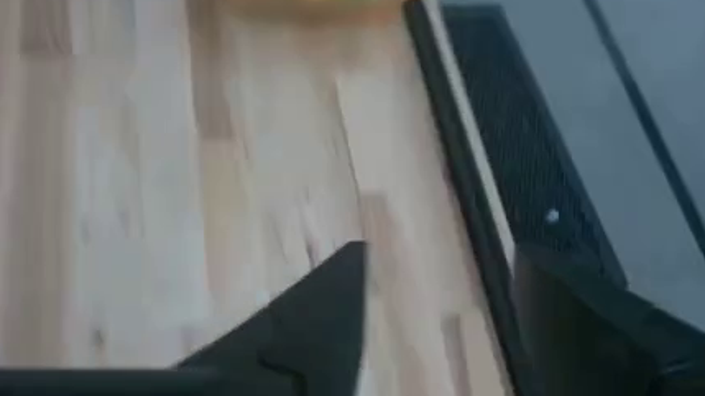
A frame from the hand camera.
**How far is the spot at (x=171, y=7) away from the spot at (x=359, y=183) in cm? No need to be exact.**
~24 centimeters

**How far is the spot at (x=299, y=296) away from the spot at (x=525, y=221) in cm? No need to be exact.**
~80 centimeters

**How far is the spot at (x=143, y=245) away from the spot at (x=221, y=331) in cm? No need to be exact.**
~9 centimeters

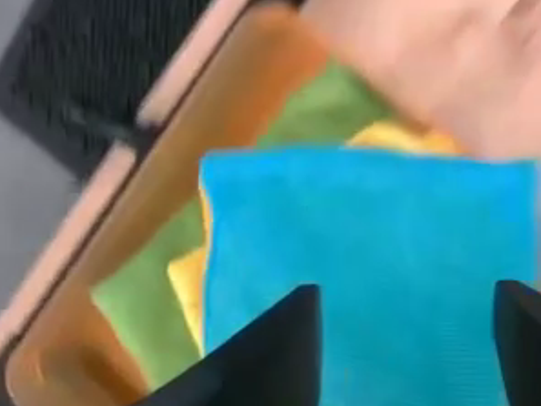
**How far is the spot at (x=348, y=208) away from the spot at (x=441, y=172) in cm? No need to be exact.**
~4 centimeters

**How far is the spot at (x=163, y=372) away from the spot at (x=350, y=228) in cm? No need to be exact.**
~15 centimeters

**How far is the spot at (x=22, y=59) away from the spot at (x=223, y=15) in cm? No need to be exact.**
~48 centimeters

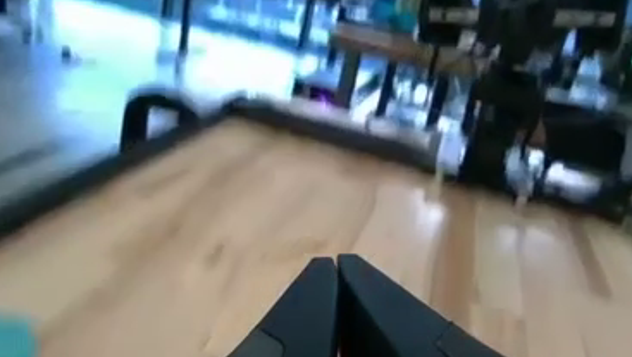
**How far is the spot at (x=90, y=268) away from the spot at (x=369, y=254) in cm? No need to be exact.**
~24 centimeters

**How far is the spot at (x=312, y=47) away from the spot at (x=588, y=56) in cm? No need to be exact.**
~319 centimeters

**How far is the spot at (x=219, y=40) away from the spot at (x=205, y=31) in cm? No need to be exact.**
~11 centimeters

